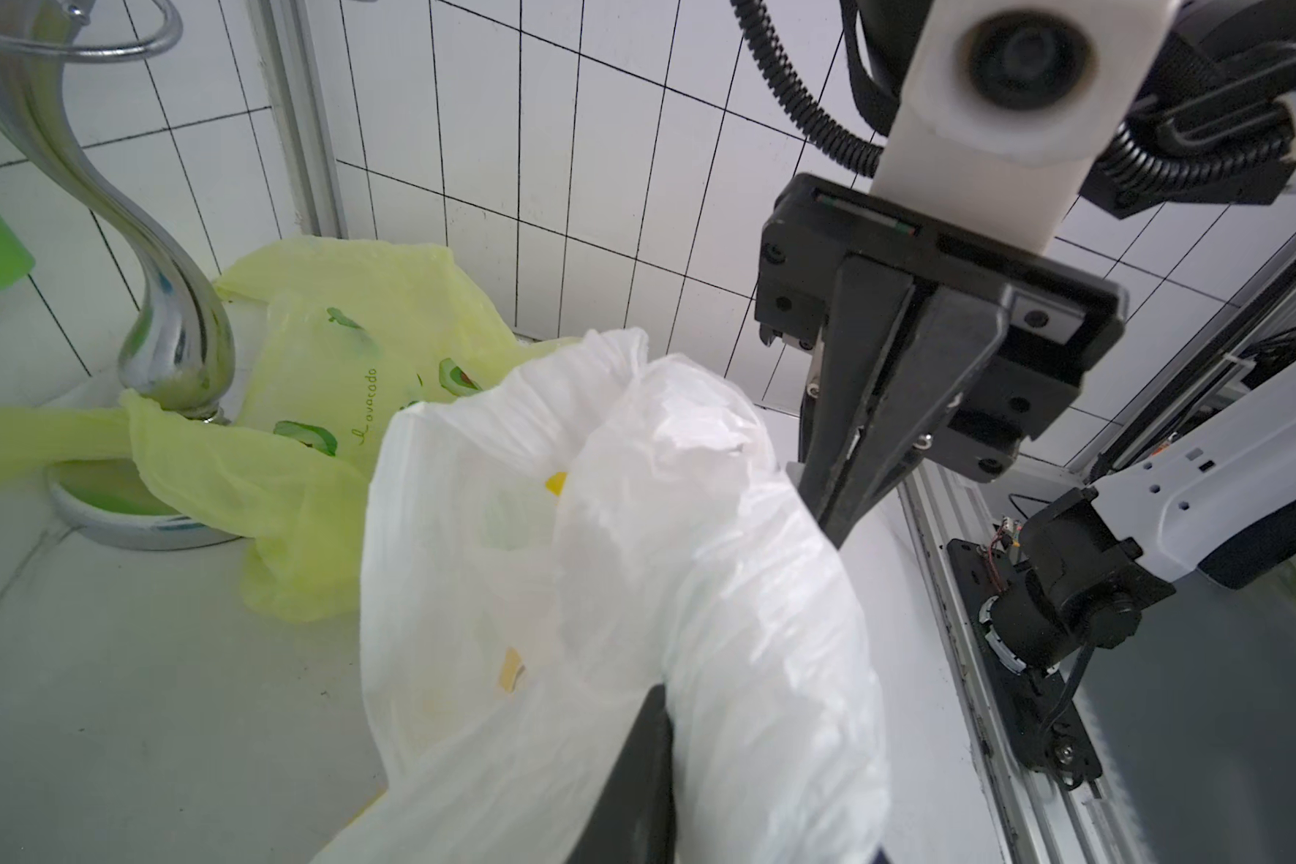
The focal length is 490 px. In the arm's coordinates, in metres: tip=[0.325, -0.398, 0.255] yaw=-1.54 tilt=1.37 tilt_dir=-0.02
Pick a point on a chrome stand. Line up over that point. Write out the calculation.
Chrome stand: pixel (169, 328)
Spot straight below the gripper: (717, 705)
Error right in the picture ≈ -0.290 m
Error up in the picture ≈ 0.205 m
Picture right, in the arm's axes = (cos(yaw), sin(yaw)) = (cos(-1.54), sin(-1.54)) = (0.031, -1.000)
Picture up, in the arm's axes = (-sin(yaw), cos(yaw)) = (1.000, 0.031)
Move = error right · picture right + error up · picture up = -0.290 · (0.031, -1.000) + 0.205 · (1.000, 0.031) = (0.196, 0.296) m
Target = tip + move = (0.325, -0.398) + (0.196, 0.296) = (0.521, -0.102) m
Length of the move = √(0.196² + 0.296²) = 0.355 m
Lined up already (within 0.02 m)? 0.355 ≥ 0.02, so no
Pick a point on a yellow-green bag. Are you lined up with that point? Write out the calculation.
Yellow-green bag: pixel (325, 328)
Spot straight below the gripper: (717, 705)
Error right in the picture ≈ -0.232 m
Error up in the picture ≈ 0.241 m
Picture right, in the arm's axes = (cos(yaw), sin(yaw)) = (cos(-1.54), sin(-1.54)) = (0.031, -1.000)
Picture up, in the arm's axes = (-sin(yaw), cos(yaw)) = (1.000, 0.031)
Move = error right · picture right + error up · picture up = -0.232 · (0.031, -1.000) + 0.241 · (1.000, 0.031) = (0.234, 0.239) m
Target = tip + move = (0.325, -0.398) + (0.234, 0.239) = (0.559, -0.159) m
Length of the move = √(0.234² + 0.239²) = 0.334 m
Lined up (within 0.02 m)? 0.334 ≥ 0.02, so no
